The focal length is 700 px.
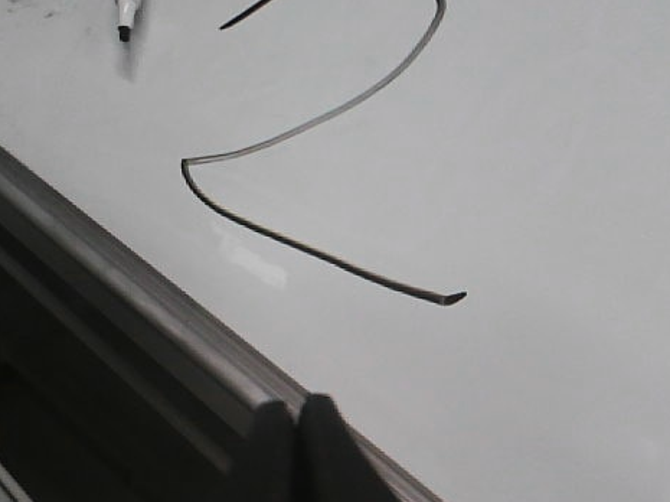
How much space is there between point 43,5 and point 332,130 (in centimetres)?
20.1

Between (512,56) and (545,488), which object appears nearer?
(545,488)

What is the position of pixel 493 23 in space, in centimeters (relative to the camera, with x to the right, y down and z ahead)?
(6.4, -9.3, 29.4)

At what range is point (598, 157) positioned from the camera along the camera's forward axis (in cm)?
26.6

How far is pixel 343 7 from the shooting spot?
0.322 meters

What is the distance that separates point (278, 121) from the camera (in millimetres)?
320

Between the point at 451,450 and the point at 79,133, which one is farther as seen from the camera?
the point at 79,133

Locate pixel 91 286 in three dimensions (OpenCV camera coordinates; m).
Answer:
(-0.119, 0.017, 0.340)

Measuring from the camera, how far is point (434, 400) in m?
0.264

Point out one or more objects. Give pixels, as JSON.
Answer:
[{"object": "grey rail", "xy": [51, 267]}]

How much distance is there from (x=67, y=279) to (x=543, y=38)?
25.3cm

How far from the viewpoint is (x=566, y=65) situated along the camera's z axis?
10.99 inches

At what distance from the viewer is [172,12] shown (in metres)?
0.358

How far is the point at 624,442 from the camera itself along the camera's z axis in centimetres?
24.0

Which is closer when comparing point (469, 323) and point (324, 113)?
point (469, 323)

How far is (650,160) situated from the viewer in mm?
260

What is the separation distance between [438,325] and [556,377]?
45mm

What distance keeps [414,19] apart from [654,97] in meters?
0.102
